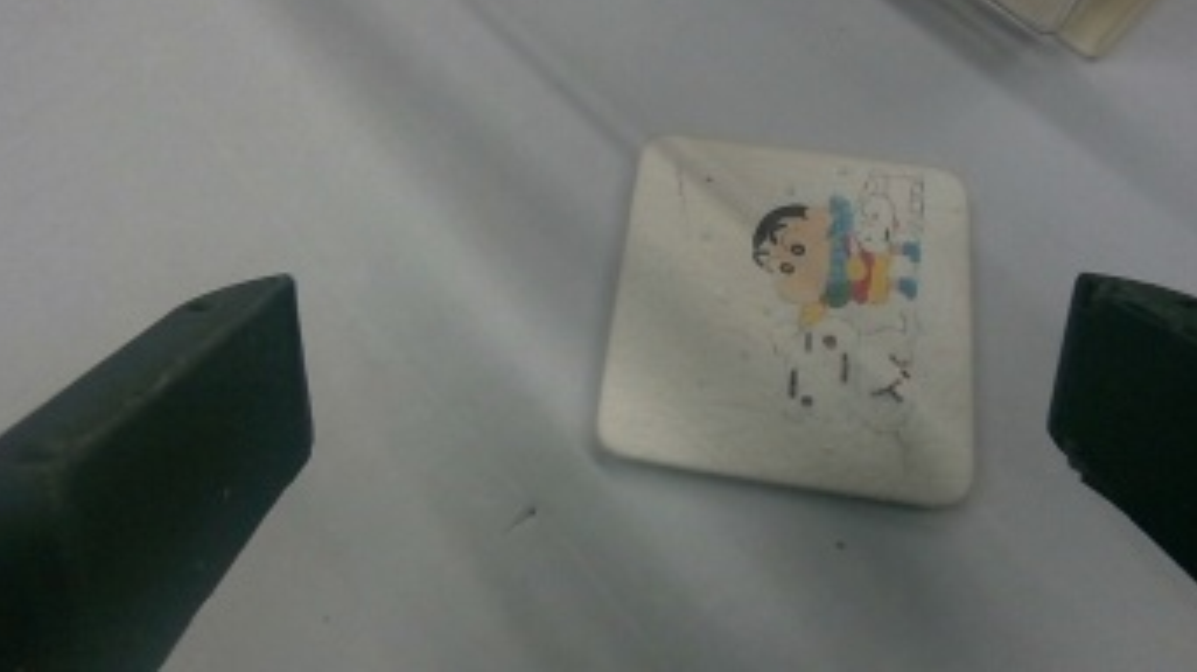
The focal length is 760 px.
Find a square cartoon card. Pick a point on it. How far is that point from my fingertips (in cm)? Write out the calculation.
Where the fingertips would meet: at (667, 295), depth ~ 11.2 cm
Square cartoon card: at (785, 365), depth ~ 12.2 cm
Ahead = object depth - fingertip depth = 12.2 - 11.2 = 1.0 cm
Right of the fingertips ~ 2.0 cm
Down from the fingertips ~ 1.2 cm
Distance = sqrt(ahead**2 + right**2 + down**2) = sqrt(1.0**2 + 2.0**2 + 1.2**2) = 2.5 cm
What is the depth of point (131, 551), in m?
0.060
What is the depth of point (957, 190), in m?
0.133
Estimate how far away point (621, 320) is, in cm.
12.7
